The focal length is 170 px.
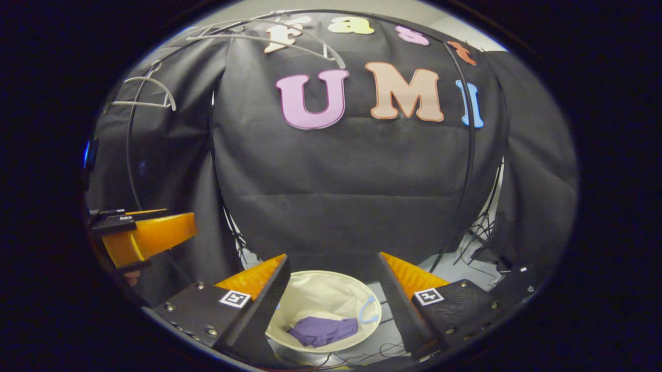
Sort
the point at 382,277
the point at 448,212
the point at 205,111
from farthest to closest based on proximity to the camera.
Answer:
1. the point at 448,212
2. the point at 205,111
3. the point at 382,277

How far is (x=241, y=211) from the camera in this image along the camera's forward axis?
0.70m

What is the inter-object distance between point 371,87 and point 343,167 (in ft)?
1.28

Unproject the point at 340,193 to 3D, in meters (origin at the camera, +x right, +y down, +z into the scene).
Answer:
(0.033, 0.016, 0.677)

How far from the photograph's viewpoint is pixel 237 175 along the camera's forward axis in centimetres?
63.7

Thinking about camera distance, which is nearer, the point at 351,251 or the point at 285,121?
the point at 285,121

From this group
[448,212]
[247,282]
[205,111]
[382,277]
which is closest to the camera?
[247,282]

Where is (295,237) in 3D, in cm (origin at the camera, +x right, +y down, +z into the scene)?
(-17.9, 26.1, 75.4)

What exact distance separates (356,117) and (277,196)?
48.8 centimetres

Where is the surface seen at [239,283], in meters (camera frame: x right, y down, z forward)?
(-0.066, 0.076, 0.086)

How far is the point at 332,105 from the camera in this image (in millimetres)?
556

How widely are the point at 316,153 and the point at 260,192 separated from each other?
31.0 cm

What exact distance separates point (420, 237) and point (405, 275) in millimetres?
814

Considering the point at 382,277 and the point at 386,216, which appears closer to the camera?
the point at 382,277

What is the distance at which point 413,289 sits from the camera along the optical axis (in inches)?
3.10

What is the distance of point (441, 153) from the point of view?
0.59 meters

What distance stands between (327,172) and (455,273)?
1.39 m

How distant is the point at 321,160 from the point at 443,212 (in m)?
0.66

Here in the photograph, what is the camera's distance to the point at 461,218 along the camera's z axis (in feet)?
2.40

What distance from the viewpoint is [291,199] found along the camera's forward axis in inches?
27.05

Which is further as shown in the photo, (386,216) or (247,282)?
(386,216)

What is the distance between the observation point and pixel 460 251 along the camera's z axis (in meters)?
1.08

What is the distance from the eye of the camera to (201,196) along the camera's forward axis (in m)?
0.55
